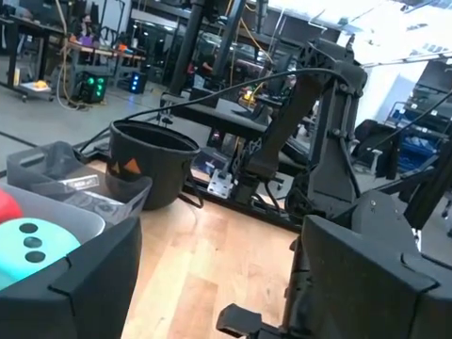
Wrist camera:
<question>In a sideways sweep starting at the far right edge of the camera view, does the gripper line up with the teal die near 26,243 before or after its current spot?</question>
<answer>after</answer>
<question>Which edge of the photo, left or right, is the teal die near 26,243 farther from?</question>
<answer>right</answer>
